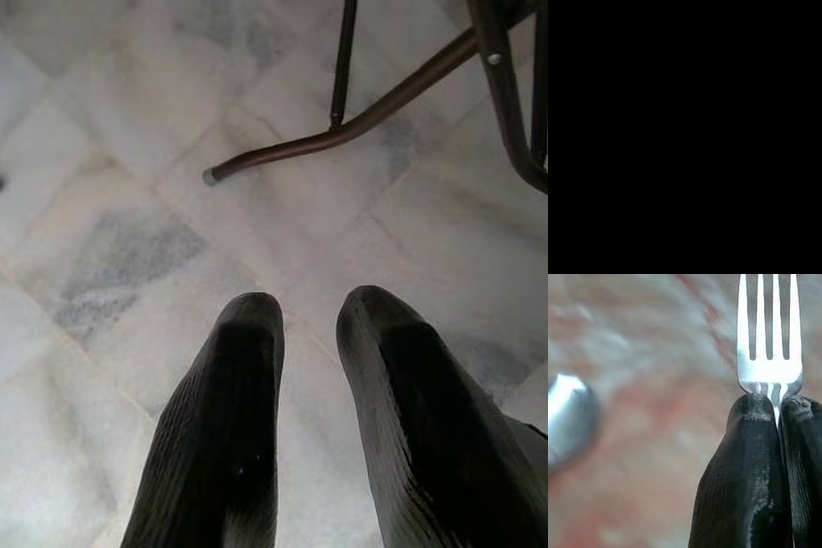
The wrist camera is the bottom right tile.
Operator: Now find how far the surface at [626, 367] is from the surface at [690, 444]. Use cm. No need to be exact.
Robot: about 9 cm
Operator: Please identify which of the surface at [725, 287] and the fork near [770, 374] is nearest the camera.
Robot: the fork near [770, 374]
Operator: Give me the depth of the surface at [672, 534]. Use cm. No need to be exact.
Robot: about 14 cm
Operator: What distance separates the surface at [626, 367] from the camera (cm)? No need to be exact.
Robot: about 25 cm
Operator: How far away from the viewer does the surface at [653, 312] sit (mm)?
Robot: about 320 mm
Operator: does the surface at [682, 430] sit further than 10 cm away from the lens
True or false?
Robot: true
